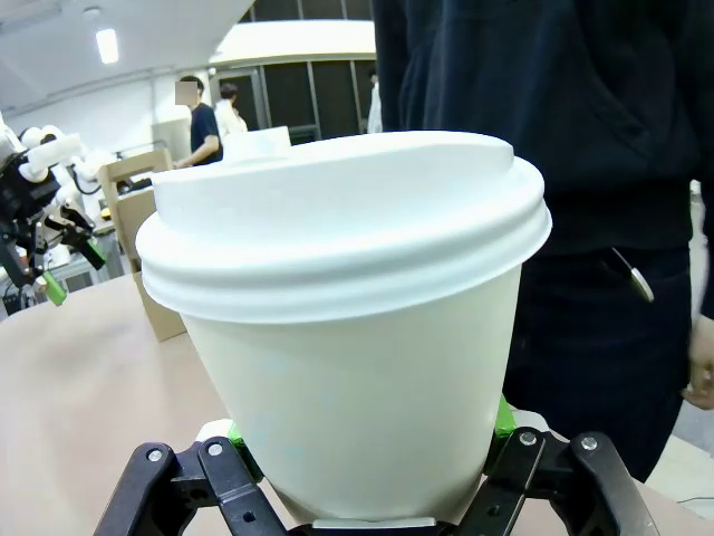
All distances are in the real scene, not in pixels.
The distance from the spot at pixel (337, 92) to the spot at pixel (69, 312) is 6.32 m.
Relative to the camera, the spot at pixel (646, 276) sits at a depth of 0.26 m.
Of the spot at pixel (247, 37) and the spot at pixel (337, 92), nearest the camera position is the spot at pixel (247, 37).
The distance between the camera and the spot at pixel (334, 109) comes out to 6.17 m.
